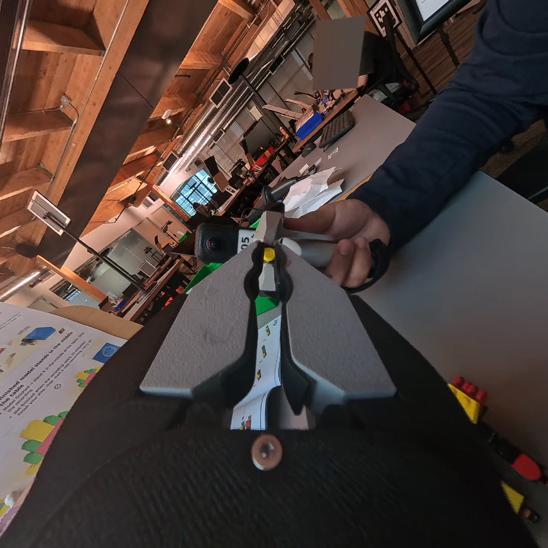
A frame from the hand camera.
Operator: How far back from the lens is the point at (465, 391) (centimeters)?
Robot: 14 centimetres.
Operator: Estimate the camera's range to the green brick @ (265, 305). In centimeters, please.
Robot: 46 centimetres.
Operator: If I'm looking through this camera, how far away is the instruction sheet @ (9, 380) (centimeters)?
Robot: 32 centimetres.
